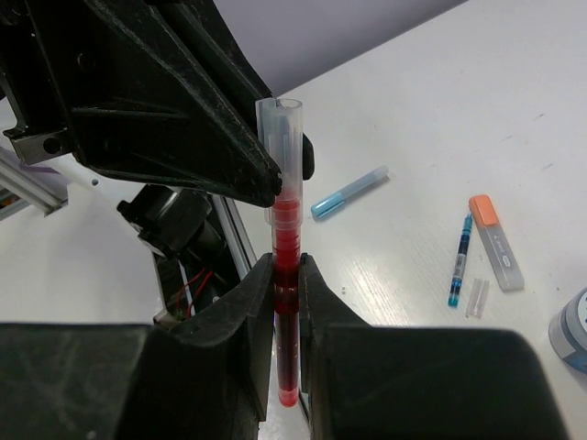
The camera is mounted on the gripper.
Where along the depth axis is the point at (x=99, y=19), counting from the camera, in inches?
4.4 inches.

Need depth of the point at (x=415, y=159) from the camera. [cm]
About 50.1 centimeters from the camera.

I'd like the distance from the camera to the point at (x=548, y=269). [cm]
37.8 centimeters or so.

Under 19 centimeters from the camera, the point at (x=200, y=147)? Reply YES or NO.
YES

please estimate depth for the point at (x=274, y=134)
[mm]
105 millimeters, roughly.

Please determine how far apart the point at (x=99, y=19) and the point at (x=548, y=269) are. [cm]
My estimate is 43.6 centimeters.

